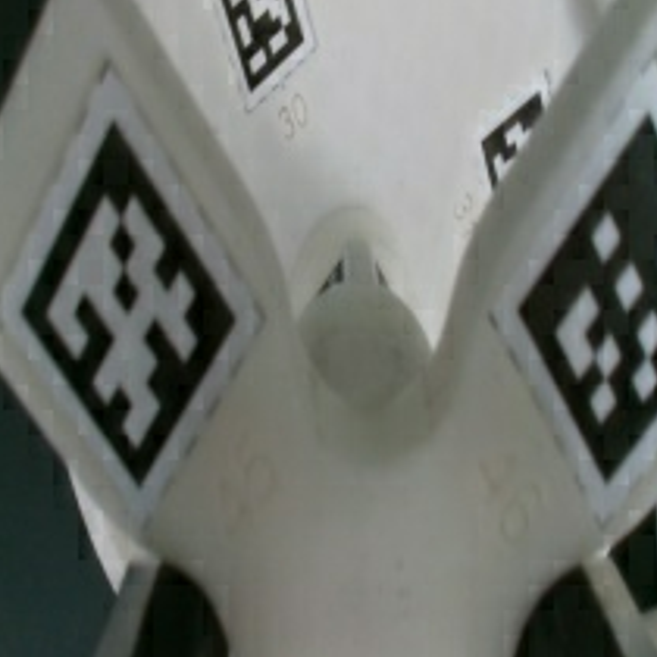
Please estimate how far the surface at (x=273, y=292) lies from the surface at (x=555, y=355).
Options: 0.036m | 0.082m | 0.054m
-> 0.036m
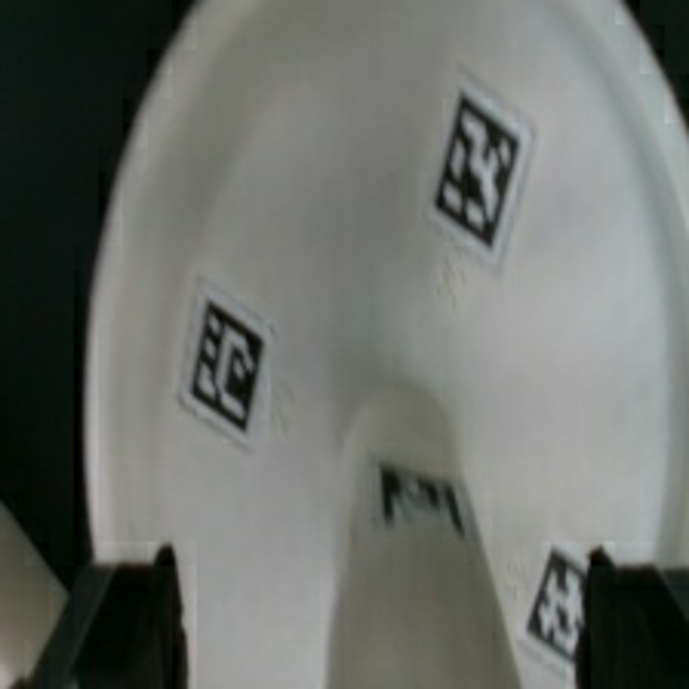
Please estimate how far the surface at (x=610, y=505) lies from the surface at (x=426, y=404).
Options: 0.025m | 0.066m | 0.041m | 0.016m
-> 0.066m
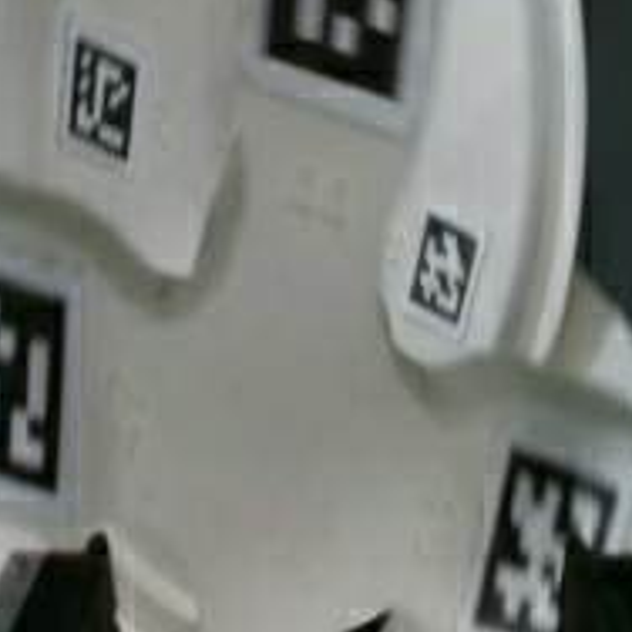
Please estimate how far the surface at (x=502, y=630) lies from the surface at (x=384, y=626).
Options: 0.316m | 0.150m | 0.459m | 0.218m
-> 0.150m
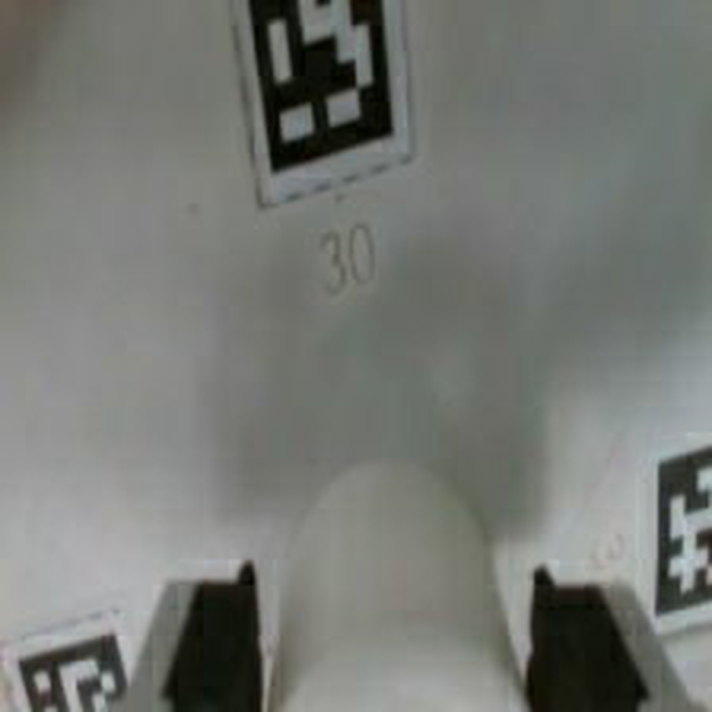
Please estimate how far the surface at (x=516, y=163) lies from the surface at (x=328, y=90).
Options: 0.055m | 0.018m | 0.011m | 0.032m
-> 0.032m
